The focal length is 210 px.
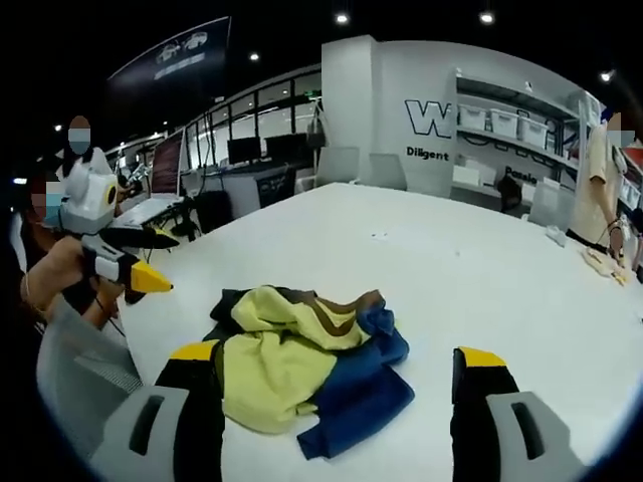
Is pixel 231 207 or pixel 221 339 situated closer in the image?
pixel 221 339

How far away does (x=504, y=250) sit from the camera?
475 millimetres

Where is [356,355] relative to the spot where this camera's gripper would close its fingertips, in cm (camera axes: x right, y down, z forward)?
(1.3, 5.9, 8.2)

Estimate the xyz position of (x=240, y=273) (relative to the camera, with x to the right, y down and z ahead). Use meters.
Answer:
(-0.197, 0.047, 0.415)

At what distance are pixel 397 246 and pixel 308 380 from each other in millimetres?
389

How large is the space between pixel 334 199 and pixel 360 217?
0.249 meters

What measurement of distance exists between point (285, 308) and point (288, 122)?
3.915 metres

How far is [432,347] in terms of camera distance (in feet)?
0.811

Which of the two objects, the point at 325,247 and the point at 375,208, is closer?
the point at 325,247

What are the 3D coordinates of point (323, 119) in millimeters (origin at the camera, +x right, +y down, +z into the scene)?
(-132, -1611, 2231)

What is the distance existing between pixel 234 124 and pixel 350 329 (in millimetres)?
5195

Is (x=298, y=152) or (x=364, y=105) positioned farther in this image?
(x=298, y=152)

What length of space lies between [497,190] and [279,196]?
232.7 cm

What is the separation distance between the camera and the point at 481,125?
134.9 cm

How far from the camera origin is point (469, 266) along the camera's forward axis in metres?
0.416

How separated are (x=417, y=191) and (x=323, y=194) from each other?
1909mm

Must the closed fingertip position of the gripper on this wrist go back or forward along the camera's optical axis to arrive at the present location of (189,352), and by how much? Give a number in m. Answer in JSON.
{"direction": "back", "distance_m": 0.050}

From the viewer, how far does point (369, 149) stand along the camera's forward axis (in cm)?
221.4

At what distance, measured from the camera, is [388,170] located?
2007mm

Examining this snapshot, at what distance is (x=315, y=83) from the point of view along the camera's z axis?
270.2 cm

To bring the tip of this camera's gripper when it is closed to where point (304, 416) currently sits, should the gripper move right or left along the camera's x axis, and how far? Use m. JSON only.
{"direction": "left", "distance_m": 0.042}

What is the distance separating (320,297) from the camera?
0.348 meters

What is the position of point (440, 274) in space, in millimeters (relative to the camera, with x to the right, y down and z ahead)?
(220, 48, 396)

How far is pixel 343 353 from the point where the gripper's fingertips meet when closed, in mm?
119

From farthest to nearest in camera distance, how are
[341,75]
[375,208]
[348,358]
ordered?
[341,75]
[375,208]
[348,358]

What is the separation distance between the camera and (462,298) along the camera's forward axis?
1.076 ft

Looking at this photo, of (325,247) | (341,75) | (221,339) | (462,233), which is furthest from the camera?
(341,75)
